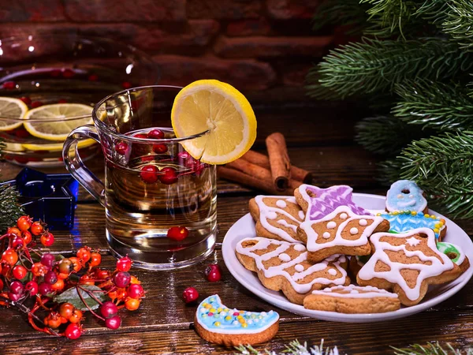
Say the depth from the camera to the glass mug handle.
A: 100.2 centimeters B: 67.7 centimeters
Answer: B
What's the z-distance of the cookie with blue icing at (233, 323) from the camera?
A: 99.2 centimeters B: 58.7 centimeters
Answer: B
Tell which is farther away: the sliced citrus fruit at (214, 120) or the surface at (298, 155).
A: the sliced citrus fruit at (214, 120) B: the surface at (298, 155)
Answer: B
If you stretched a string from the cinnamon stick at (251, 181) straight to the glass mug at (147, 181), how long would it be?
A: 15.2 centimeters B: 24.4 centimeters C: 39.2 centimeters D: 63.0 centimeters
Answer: A
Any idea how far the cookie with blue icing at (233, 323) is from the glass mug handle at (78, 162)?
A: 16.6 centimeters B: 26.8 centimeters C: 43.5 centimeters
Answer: A
